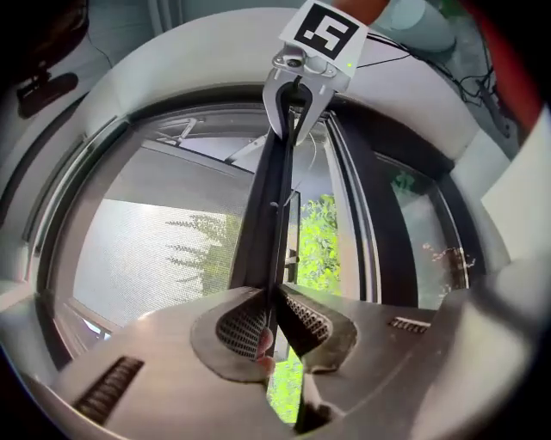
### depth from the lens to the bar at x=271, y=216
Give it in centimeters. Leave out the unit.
12.8

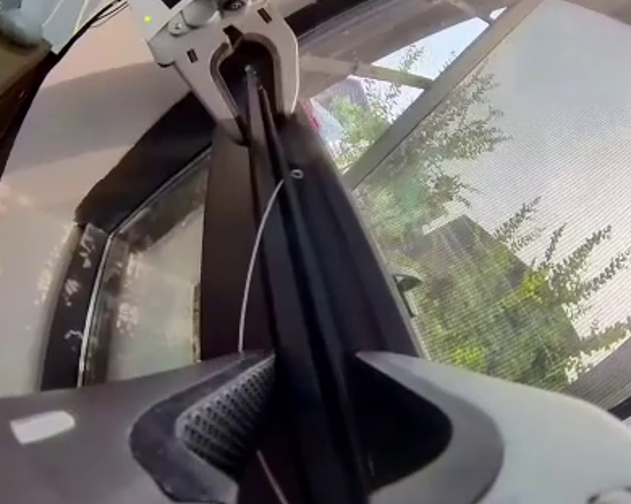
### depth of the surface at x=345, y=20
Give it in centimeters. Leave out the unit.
31.8

